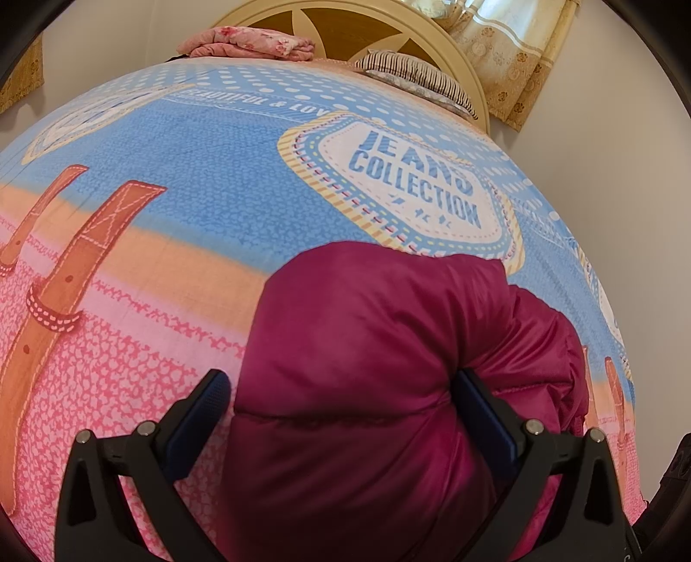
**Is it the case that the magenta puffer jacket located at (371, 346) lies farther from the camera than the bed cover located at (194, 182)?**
No.

